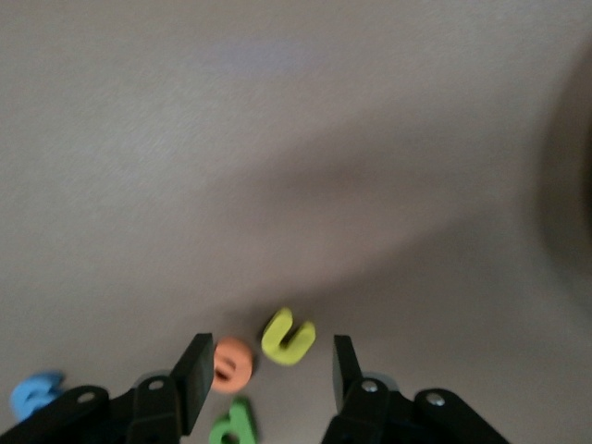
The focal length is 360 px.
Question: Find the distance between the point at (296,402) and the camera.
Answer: The point at (296,402) sits about 19.7 cm away.

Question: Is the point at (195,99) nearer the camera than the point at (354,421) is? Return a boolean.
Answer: false

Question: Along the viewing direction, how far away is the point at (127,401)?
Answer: Roughly 11.3 cm from the viewpoint.

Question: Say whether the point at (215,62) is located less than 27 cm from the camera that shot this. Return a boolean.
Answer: true

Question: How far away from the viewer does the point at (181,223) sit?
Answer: The camera is 17.8 cm from the point at (181,223).

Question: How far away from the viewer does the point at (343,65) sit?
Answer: Maybe 16.5 cm.

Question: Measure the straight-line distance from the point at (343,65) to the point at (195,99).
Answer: Around 7.1 cm.

